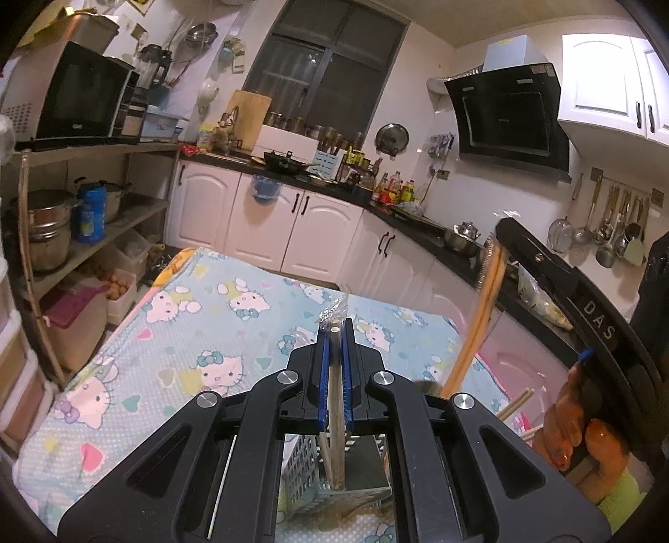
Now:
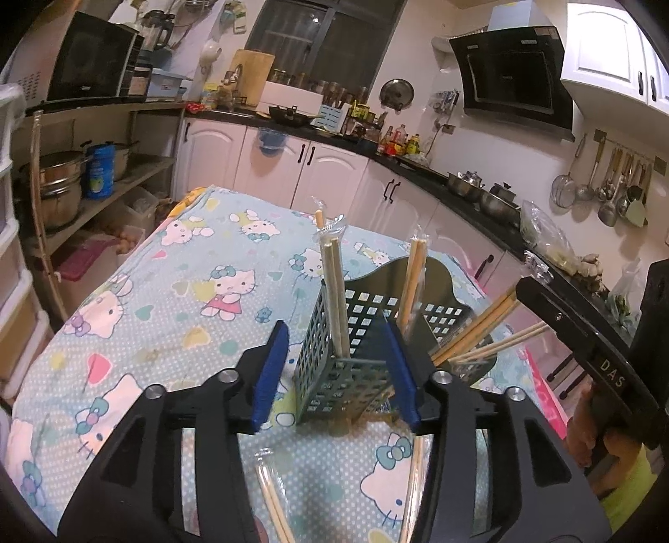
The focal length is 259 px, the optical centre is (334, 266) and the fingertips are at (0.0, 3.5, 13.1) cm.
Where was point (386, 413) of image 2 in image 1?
[376, 508]
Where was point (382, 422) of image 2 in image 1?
[371, 514]
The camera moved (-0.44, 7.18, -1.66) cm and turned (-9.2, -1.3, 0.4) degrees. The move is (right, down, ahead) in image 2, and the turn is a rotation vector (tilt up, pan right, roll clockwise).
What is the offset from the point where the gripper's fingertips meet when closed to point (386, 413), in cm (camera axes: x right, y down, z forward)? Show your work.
Same point in image 1: (376, 508)
Lens distortion: too large to triangulate
Depth by eye ≈ 23.7 cm
Right of the camera ≈ 5.5 cm
Down from the camera ≈ 15.6 cm
From the fingertips = (right, down, depth) - fingertips = (5.5, 15.6, 23.7) - (0.0, 3.5, 13.1) = (5.5, 12.1, 10.6) cm
Between the fingers? no
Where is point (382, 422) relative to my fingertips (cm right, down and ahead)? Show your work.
Same point in image 1: (371, 514)
Lens distortion: too large to triangulate
Depth by eye ≈ 23.5 cm
Right of the camera ≈ 5.1 cm
Down from the camera ≈ 16.6 cm
From the fingertips = (right, down, depth) - fingertips = (5.1, 16.6, 23.5) - (0.0, 3.5, 13.1) = (5.1, 13.1, 10.4) cm
Between the fingers? no
